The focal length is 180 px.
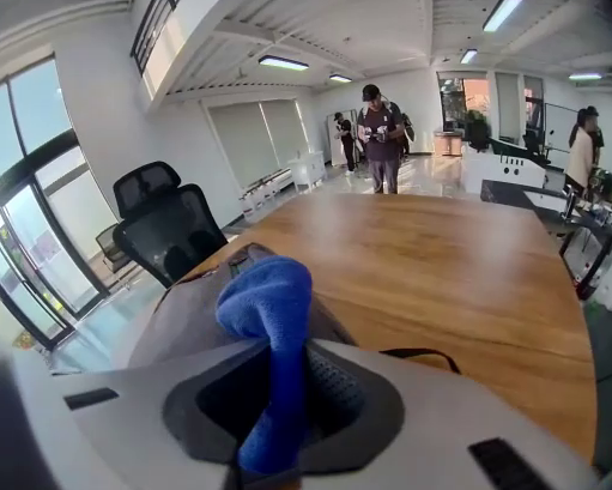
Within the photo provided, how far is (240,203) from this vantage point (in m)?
3.864

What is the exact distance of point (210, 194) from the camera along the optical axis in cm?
329.5

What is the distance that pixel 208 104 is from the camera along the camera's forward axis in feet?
9.433

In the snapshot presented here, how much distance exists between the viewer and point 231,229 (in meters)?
3.437

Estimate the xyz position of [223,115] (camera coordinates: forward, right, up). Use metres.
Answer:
(3.218, -1.726, 2.856)

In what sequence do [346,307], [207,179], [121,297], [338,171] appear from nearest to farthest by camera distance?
1. [346,307]
2. [121,297]
3. [207,179]
4. [338,171]

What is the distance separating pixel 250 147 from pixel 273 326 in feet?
15.517

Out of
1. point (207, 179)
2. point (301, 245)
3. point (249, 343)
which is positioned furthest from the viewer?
point (207, 179)

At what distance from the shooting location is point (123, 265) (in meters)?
2.076

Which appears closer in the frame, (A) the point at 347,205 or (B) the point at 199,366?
(B) the point at 199,366

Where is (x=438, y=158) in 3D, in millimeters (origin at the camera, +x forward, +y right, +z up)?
(4228, 3700, 2356)

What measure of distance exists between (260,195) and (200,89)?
8.647 feet

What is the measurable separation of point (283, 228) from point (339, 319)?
0.426 m

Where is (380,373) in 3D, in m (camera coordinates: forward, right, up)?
(0.066, 0.033, -0.054)

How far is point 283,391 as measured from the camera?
3.41 inches

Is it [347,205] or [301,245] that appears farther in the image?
[347,205]

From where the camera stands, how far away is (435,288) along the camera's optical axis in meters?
0.304

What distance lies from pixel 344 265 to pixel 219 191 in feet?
12.375

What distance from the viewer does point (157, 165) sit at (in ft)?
2.162

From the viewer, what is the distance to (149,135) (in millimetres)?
2134

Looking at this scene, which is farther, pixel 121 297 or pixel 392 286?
pixel 121 297

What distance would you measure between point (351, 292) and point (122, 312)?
3.105 meters
